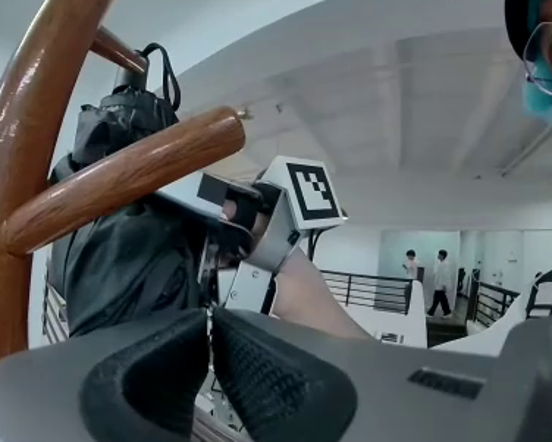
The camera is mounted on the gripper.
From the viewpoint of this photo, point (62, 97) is 5.8 centimetres away.
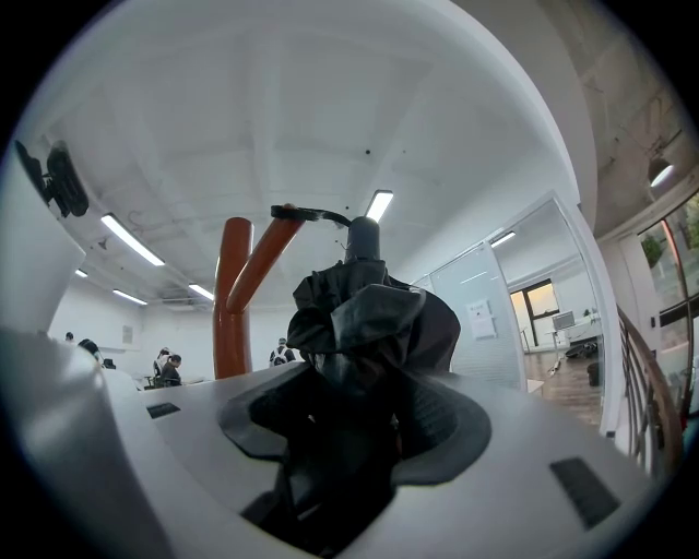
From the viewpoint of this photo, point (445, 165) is 194.4 centimetres away.
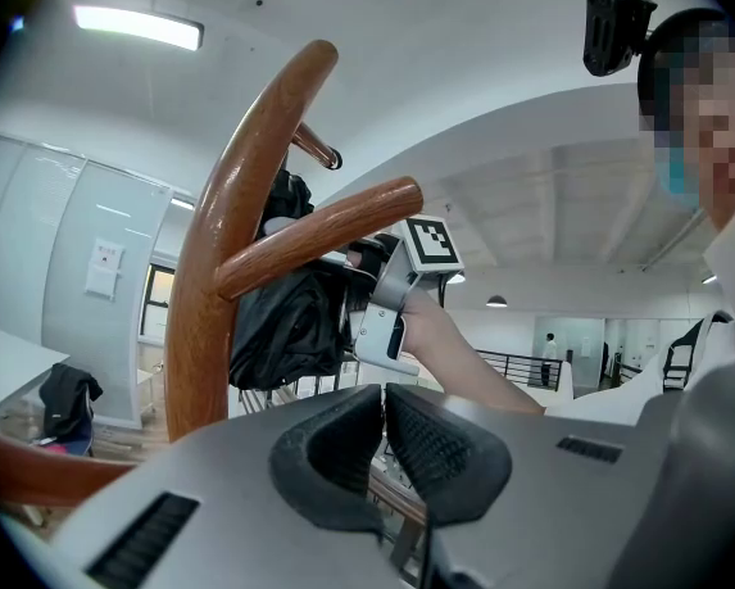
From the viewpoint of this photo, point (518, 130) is 40.1 centimetres away.
